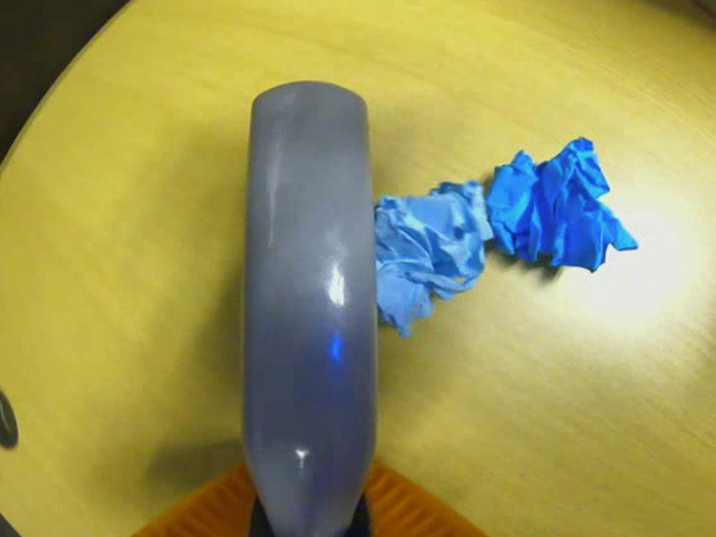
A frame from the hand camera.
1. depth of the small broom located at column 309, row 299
The camera is 0.104 m from the small broom located at column 309, row 299.
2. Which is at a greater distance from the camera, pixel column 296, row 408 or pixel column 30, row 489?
That would be pixel column 30, row 489.
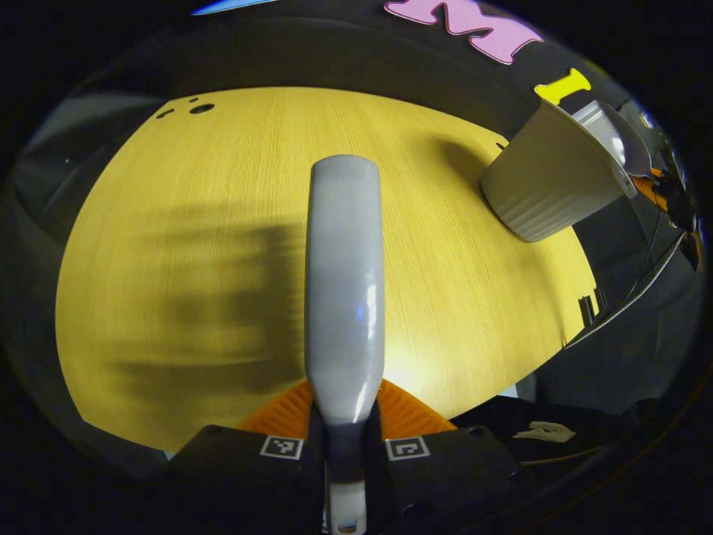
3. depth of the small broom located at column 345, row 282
The camera is 0.102 m from the small broom located at column 345, row 282.
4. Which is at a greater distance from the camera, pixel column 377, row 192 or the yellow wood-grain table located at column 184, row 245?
That would be the yellow wood-grain table located at column 184, row 245.
